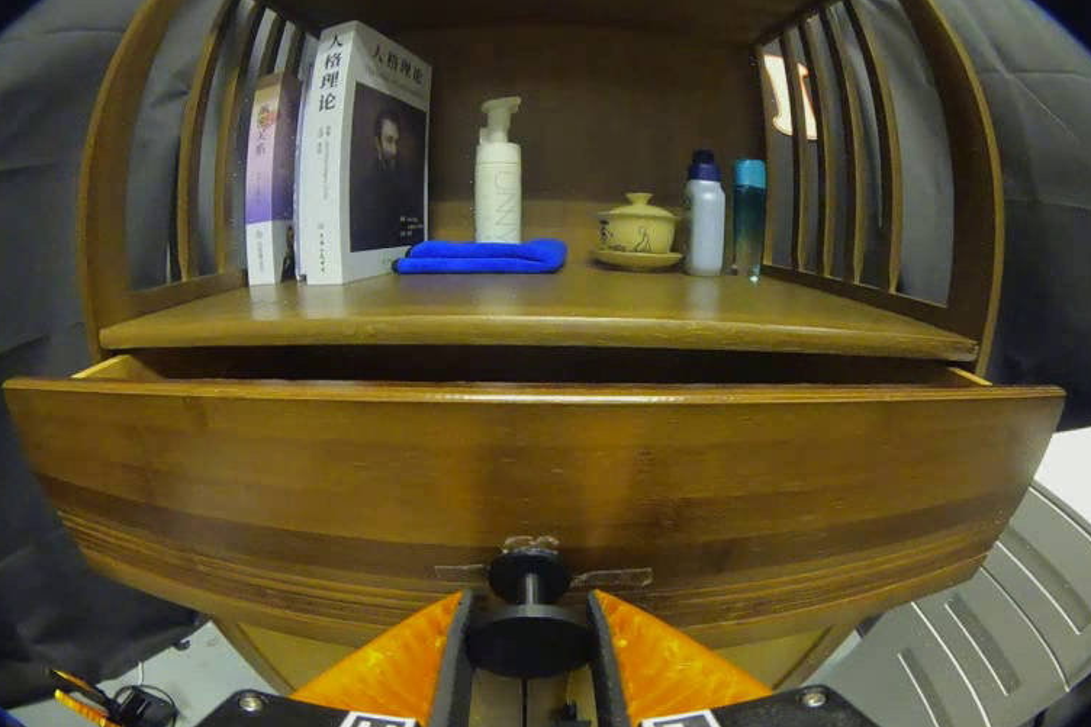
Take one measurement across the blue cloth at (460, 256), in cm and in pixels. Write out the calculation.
Real size ≈ 13.6 cm
Edge pixels: (403, 258), (564, 255)
Size in pixels = √((564 - 403)² + (258 - 255)²) = 161 px
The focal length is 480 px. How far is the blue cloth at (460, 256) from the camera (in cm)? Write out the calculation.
Depth = focal length · real size / size in pixels = 480 · 13.6 / 161 = 40.5 cm
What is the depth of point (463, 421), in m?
0.13
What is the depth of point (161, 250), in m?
0.26
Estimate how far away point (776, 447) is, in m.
0.13
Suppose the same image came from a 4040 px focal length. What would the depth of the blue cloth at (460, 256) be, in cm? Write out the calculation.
Depth = focal length · real size / size in pixels = 4040 · 13.6 / 161 = 341.3 cm
